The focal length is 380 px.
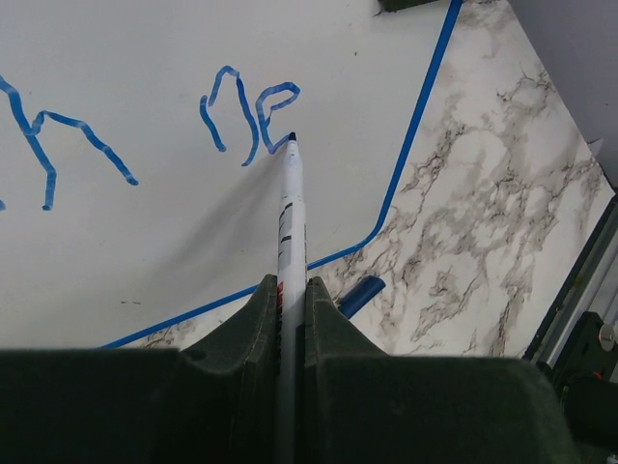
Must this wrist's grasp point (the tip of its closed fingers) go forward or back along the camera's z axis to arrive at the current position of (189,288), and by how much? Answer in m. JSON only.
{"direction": "forward", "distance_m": 0.043}

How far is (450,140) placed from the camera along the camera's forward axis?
0.344 metres

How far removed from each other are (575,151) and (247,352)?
0.492 m

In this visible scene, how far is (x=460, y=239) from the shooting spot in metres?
0.340

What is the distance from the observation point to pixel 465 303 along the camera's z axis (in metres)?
0.337

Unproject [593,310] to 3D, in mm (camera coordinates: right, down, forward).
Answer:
(321, 84, 426)

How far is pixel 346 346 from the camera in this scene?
0.081 m

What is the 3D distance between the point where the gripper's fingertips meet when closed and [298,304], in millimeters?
29

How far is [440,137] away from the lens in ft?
1.111

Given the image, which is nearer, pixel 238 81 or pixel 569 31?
pixel 238 81

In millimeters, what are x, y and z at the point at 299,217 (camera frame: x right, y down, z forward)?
(-4, -7, 136)

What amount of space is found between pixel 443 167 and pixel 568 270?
202 millimetres

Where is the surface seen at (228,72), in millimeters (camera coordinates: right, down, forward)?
(-27, -52, 121)

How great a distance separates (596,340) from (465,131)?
0.903 feet

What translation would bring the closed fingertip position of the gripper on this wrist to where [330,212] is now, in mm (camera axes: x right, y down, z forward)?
(17, -32, 58)

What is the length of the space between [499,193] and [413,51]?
25.7 centimetres

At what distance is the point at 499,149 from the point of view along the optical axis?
1.223 ft

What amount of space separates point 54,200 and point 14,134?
0.081 ft

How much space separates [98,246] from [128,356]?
0.126 metres

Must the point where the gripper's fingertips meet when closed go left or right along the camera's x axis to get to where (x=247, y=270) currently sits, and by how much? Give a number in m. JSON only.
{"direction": "left", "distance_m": 0.028}

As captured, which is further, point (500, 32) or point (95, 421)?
point (500, 32)

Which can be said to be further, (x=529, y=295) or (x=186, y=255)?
(x=529, y=295)

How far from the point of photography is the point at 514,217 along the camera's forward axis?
375 millimetres

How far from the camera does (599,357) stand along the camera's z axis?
408 millimetres

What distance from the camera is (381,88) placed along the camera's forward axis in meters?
0.161

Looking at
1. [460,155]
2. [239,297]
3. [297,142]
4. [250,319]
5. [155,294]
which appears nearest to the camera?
[250,319]

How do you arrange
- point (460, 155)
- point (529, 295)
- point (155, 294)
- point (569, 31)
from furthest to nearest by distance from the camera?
point (569, 31)
point (529, 295)
point (460, 155)
point (155, 294)
